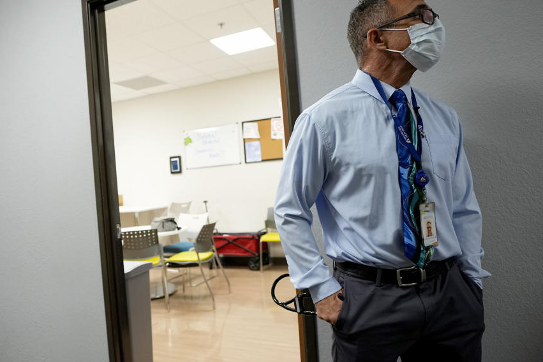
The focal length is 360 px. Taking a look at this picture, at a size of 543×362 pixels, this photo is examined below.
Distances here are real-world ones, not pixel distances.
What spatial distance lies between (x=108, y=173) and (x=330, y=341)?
4.43ft

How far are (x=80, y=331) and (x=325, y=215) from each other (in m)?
1.64

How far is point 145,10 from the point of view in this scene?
334 centimetres

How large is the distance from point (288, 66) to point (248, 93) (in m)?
4.39

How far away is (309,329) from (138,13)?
3.23 meters

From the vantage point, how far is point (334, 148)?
3.34 feet

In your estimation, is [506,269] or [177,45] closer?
[506,269]

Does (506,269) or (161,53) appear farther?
(161,53)

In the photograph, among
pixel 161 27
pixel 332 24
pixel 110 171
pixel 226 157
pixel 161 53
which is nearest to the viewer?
pixel 332 24

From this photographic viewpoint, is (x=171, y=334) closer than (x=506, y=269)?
No

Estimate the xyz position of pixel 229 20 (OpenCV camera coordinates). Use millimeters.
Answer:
(-438, -1667, 3730)

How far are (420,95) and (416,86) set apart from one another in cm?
19

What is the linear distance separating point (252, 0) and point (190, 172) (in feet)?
11.0

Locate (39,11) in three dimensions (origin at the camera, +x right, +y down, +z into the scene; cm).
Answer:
(-131, -96, 202)

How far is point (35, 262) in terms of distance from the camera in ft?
6.82

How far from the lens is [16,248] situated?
213cm

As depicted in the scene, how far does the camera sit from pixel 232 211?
5802mm

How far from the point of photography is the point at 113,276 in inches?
74.0

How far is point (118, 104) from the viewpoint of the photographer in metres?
6.64

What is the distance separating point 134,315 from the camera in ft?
6.62

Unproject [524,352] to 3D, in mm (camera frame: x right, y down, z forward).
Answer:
(851, 575, 1243)

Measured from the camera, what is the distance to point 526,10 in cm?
118

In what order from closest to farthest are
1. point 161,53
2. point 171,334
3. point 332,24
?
1. point 332,24
2. point 171,334
3. point 161,53
